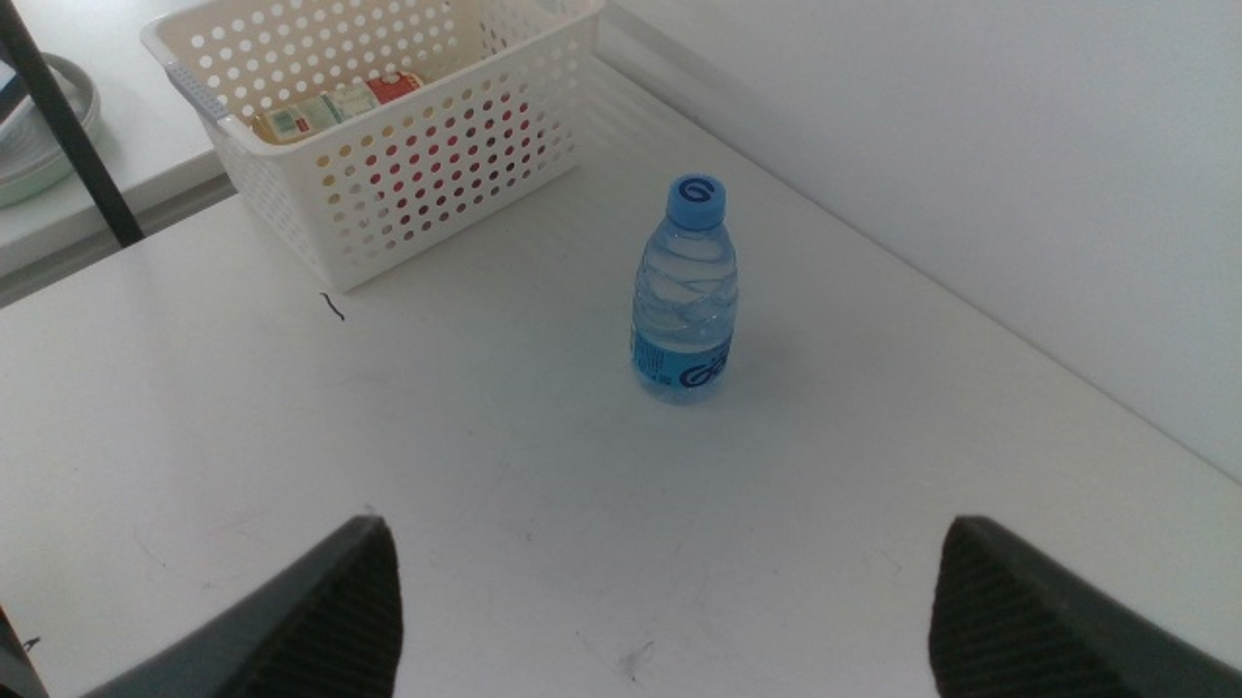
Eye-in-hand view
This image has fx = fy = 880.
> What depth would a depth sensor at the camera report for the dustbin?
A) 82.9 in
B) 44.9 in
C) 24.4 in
C
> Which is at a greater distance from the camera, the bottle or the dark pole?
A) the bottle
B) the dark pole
B
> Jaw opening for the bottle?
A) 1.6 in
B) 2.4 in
B
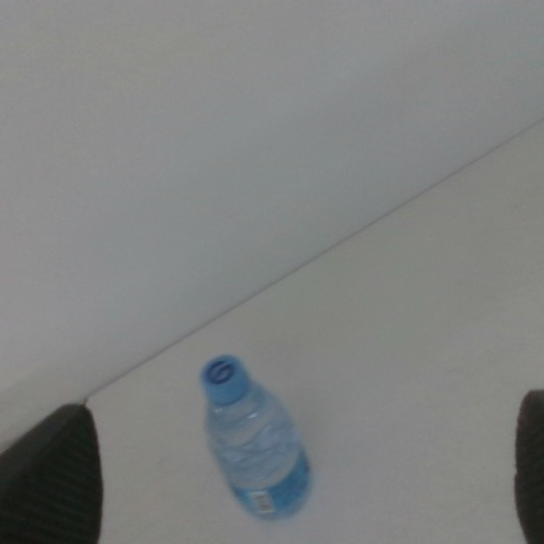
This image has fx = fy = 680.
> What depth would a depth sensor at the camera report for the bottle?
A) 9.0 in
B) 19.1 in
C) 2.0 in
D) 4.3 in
B
